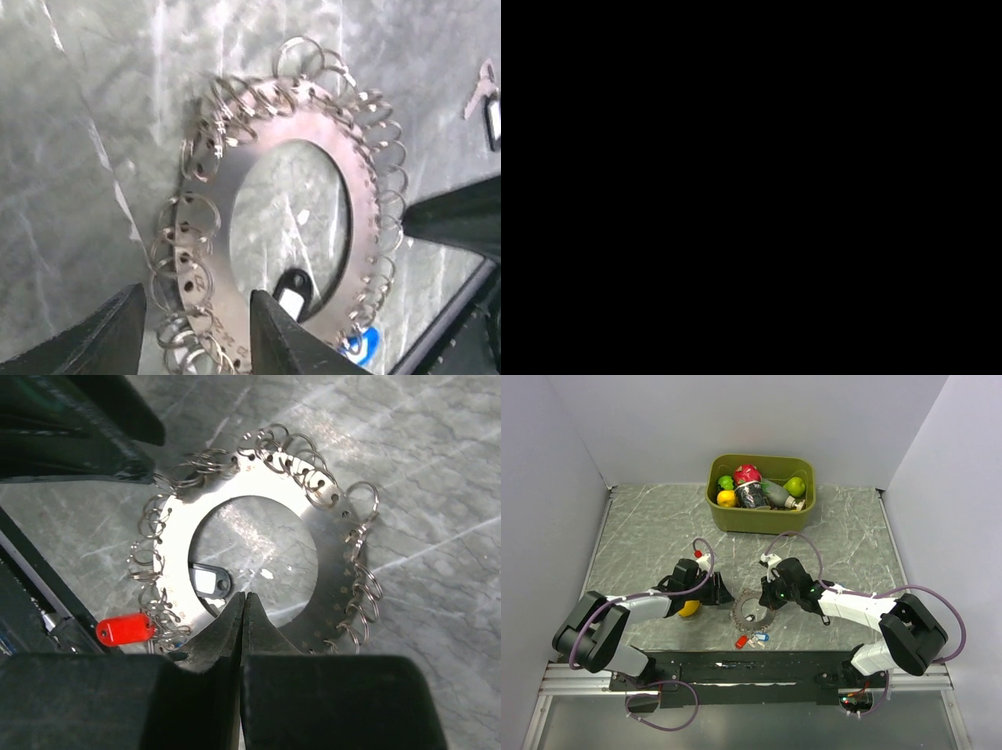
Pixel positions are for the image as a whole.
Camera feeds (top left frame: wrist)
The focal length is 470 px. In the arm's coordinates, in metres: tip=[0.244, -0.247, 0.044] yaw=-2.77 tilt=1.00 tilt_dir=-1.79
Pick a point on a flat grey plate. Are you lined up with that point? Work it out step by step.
Flat grey plate: at (294, 131)
Spot straight below the gripper: (141, 282)
Gap right in the image: about 0.079 m
Gap up in the image: about 0.062 m
Image right, in the arm's axes = (cos(yaw), sin(yaw)) = (cos(-2.77), sin(-2.77)) = (-0.932, -0.363)
Image up, in the arm's axes = (-sin(yaw), cos(yaw)) = (0.363, -0.932)
Move = gap right * image right + gap up * image up = 0.079 * (-0.932, -0.363) + 0.062 * (0.363, -0.932) = (-0.051, -0.086) m
New position = tip + move = (0.244, -0.247) + (-0.051, -0.086) = (0.193, -0.333) m
Distance to move = sqrt((-0.051)^2 + (-0.086)^2) = 0.100 m
Lined up (within 0.02 m)? 0.100 >= 0.02, so no
